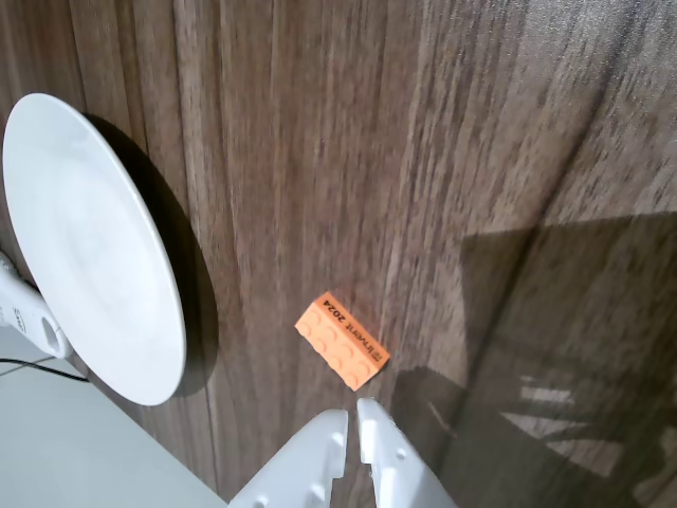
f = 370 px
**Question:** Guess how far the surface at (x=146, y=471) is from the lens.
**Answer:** 33.8 centimeters

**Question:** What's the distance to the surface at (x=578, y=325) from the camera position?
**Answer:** 10.0 centimeters

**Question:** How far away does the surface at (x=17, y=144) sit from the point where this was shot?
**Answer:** 25.8 centimeters

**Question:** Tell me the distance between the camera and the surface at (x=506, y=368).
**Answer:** 11.6 centimeters

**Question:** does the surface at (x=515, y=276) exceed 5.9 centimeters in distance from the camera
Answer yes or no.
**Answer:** Yes

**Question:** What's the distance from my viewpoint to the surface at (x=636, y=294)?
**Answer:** 9.0 centimeters

